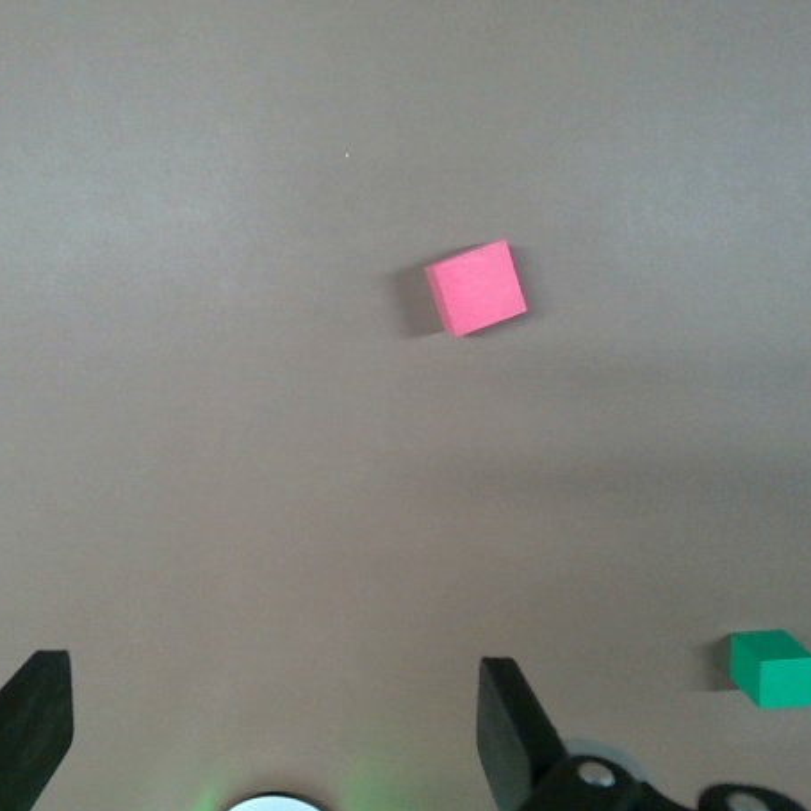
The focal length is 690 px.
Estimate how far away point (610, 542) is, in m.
0.648
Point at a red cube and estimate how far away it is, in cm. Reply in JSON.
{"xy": [476, 287], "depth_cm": 54.4}
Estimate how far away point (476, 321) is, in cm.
55.1
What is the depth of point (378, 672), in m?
0.689
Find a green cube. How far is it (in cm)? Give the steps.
Position in the image: (772, 671)
Edges: (771, 630), (771, 710)
Size in the image = 710 − 630 = 80 px
True size ≈ 7.3 cm
Depth = focal length × true size ÷ size in the image = 690 × 7.3 ÷ 80 = 63.0 cm
